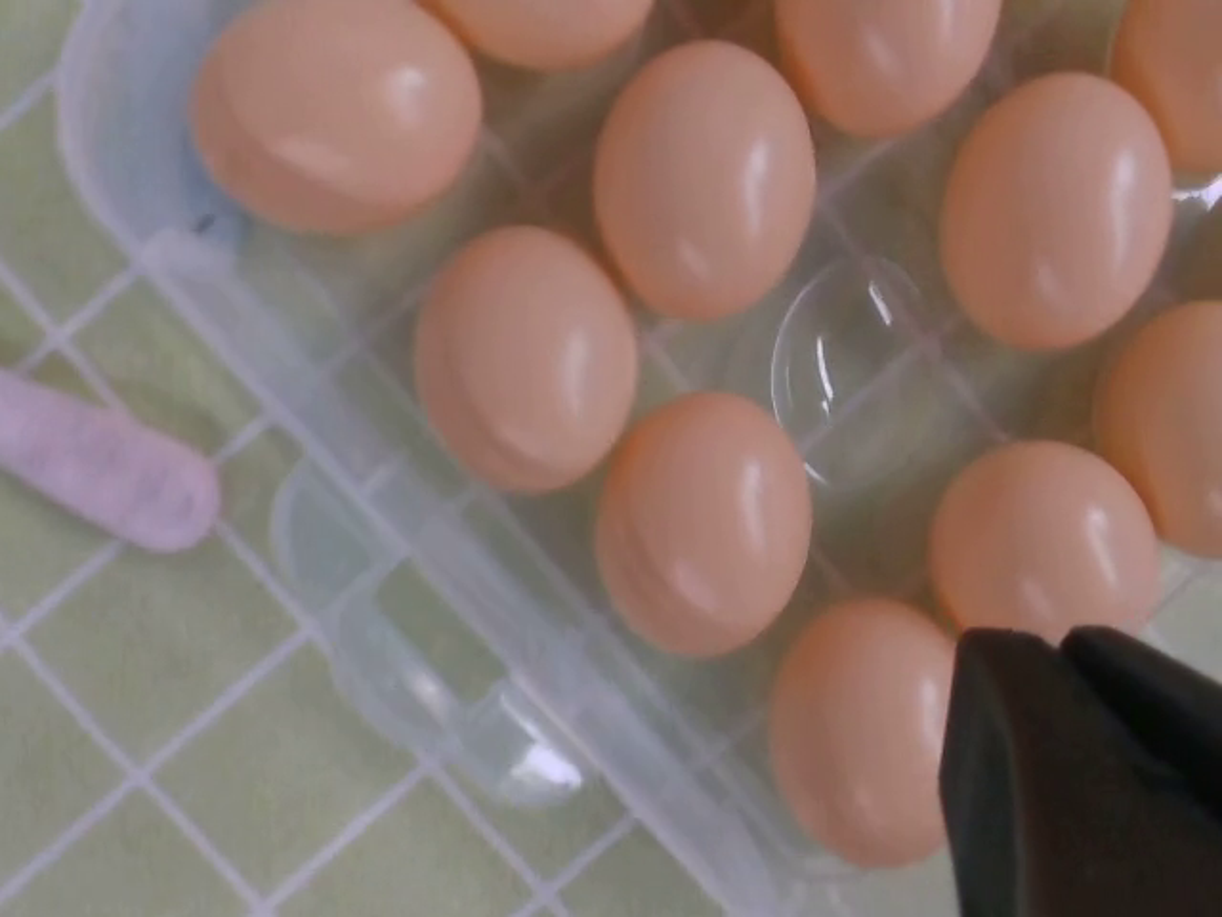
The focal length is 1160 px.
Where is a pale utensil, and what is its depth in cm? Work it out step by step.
Pixel: (104, 470)
Edges: (69, 511), (128, 412)
Apparent size = √((128 − 69)² + (511 − 412)²) = 115 px
Physical size ≈ 2.6 cm
Depth = focal length × physical size ÷ apparent size = 1160 × 2.6 ÷ 115 = 26.2 cm
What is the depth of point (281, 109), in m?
0.209
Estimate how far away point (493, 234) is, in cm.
23.2
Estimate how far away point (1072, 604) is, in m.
0.232
